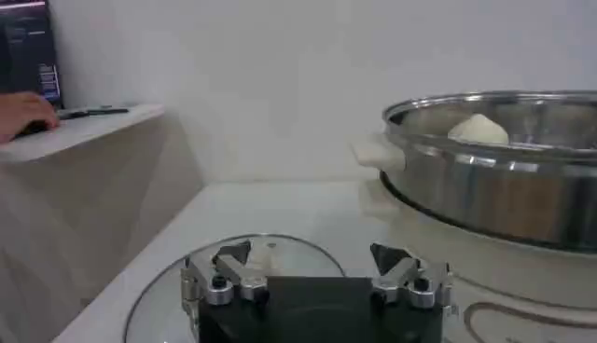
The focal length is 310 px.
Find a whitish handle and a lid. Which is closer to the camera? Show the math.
Whitish handle: at (376, 151), depth ≈ 30.7 cm
Lid: at (283, 255), depth ≈ 48.3 cm
Depths: 30.7 < 48.3
Closer: whitish handle
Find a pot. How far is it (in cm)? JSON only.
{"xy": [513, 191], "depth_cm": 21.5}
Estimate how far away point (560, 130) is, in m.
0.401
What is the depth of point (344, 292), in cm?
12.8
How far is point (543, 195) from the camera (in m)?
0.206
